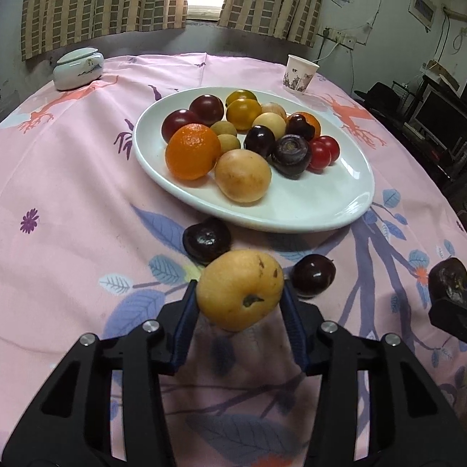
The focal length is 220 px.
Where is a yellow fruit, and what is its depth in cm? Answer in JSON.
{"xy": [240, 288], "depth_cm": 9.6}
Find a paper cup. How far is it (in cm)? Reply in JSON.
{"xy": [300, 70], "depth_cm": 36.5}
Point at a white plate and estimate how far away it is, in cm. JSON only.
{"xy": [328, 200], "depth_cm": 20.2}
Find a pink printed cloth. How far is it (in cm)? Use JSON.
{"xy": [68, 242], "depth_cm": 13.2}
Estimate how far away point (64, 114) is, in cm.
24.0
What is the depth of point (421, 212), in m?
0.24
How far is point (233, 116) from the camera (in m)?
0.23
